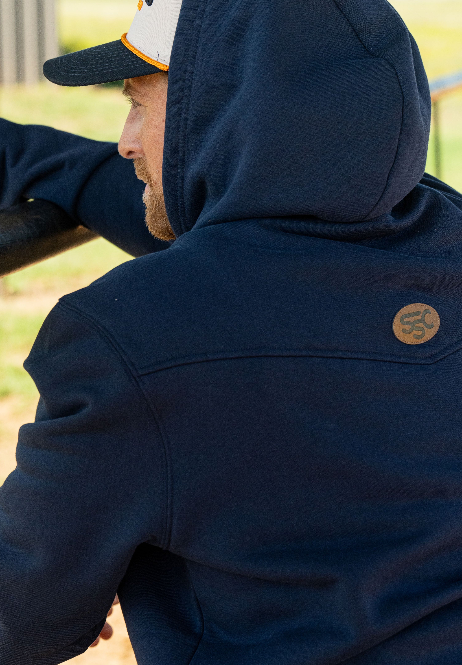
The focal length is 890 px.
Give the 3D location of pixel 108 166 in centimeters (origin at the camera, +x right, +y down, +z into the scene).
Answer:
(-21, -28, 149)

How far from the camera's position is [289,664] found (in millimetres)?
841

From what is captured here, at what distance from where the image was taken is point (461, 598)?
90 centimetres

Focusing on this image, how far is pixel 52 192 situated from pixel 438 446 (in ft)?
2.51

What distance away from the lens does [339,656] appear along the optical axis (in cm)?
84

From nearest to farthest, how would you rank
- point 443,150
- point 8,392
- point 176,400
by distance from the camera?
point 176,400 → point 8,392 → point 443,150

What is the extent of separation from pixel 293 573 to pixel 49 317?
0.34m

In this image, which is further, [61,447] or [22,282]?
[22,282]

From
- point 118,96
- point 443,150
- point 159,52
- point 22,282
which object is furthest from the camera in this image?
point 118,96

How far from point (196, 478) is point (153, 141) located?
484 mm

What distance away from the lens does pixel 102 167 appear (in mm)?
1486

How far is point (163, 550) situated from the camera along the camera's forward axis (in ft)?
3.15

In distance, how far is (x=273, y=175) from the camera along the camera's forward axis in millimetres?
922

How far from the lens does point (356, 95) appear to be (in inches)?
37.1

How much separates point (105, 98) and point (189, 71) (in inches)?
381

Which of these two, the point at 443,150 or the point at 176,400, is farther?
the point at 443,150

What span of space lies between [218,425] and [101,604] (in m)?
0.25

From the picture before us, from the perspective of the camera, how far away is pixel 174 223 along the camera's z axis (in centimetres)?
109

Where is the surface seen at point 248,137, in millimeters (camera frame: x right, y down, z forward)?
(19, -205, 931)

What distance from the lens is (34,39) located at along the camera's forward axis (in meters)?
8.53

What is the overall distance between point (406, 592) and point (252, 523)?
174 millimetres

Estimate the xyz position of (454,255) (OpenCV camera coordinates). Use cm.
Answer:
(25, -9, 101)

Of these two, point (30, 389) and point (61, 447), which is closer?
point (61, 447)
